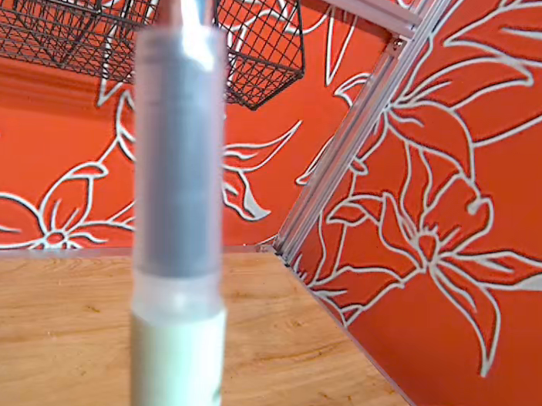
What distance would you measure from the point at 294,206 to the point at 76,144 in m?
0.460

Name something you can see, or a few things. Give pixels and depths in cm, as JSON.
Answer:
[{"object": "slim pale green pen", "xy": [176, 361], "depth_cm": 5.9}]

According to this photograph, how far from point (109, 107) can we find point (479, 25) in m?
0.531

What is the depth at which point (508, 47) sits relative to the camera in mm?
790

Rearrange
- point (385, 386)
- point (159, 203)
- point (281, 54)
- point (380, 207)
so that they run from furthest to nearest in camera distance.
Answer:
point (380, 207) > point (385, 386) > point (281, 54) > point (159, 203)

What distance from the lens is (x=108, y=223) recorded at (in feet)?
2.277

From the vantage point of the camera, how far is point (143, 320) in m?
0.059

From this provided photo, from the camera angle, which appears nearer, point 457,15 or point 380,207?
point 457,15

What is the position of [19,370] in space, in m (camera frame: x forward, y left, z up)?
(0.455, 0.242, -0.152)

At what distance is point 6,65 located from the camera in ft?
1.604

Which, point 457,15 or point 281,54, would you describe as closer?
point 281,54

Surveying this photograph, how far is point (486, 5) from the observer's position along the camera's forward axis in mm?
810

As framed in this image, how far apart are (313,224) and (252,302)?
0.252 meters

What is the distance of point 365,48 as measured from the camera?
2.743 feet

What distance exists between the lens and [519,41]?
30.79 inches

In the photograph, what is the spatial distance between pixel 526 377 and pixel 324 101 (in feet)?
1.462

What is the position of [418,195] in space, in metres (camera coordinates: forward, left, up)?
(0.859, -0.210, 0.008)

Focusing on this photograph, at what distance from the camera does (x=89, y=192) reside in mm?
643
